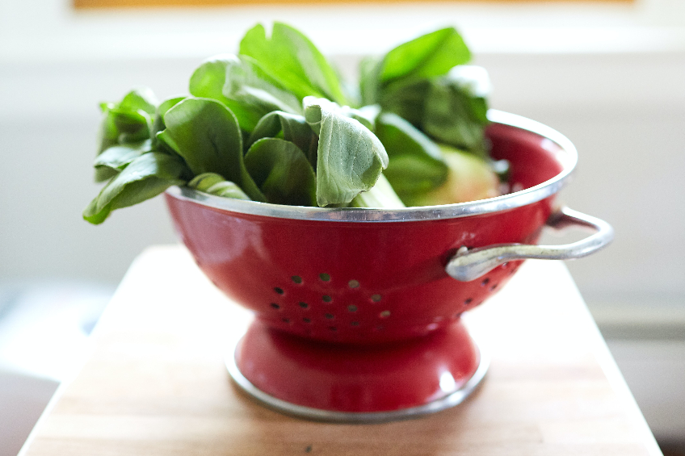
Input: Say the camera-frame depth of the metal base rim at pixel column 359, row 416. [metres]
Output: 0.595 metres
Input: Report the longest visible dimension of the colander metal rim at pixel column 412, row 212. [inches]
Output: 8.3 inches
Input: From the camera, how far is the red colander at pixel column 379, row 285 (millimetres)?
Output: 543 millimetres
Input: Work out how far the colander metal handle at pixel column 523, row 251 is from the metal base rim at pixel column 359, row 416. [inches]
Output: 5.5 inches
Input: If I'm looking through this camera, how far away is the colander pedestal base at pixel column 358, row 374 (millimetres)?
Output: 601 millimetres
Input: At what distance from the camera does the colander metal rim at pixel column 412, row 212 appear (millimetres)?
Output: 517 millimetres
